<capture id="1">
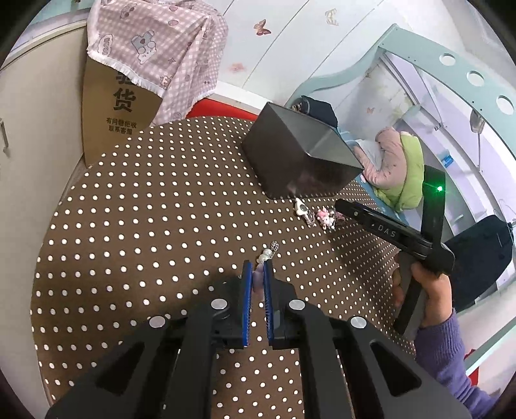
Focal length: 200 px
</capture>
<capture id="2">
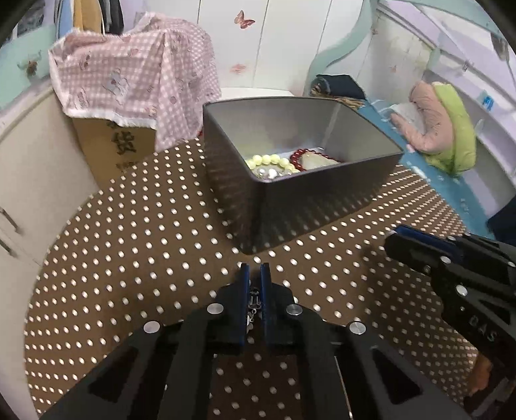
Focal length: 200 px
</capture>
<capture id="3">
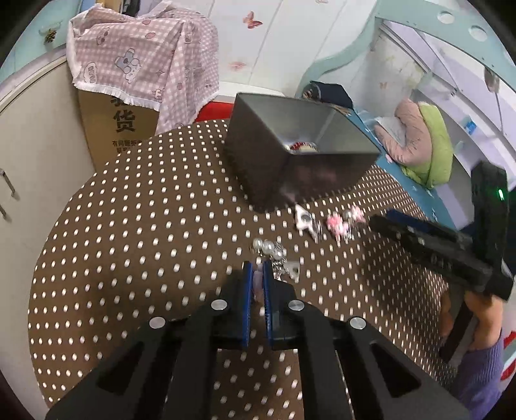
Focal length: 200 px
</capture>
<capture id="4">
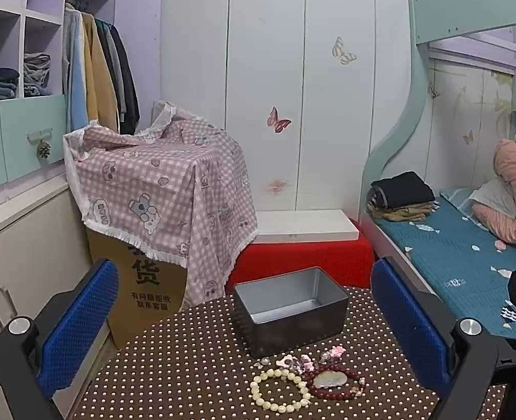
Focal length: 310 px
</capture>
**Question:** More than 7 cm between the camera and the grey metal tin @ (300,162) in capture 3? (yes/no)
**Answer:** Yes.

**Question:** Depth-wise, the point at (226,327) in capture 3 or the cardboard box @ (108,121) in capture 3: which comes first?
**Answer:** The point at (226,327) in capture 3.

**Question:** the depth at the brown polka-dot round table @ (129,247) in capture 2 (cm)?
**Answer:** 12.8 cm.

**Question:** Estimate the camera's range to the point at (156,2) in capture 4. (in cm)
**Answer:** 130.6 cm.

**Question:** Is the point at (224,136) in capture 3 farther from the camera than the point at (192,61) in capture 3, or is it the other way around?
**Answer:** The point at (192,61) in capture 3.

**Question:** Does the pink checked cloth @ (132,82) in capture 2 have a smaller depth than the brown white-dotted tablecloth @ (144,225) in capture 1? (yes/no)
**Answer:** No.

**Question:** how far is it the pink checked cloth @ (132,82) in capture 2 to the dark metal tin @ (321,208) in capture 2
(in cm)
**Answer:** 63.0 cm.

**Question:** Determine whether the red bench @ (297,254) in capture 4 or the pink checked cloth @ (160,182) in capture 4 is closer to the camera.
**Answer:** The pink checked cloth.

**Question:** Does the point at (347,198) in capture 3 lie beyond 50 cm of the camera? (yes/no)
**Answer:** No.

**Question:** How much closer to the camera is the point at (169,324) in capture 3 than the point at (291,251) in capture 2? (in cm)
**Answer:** 8.2 cm.

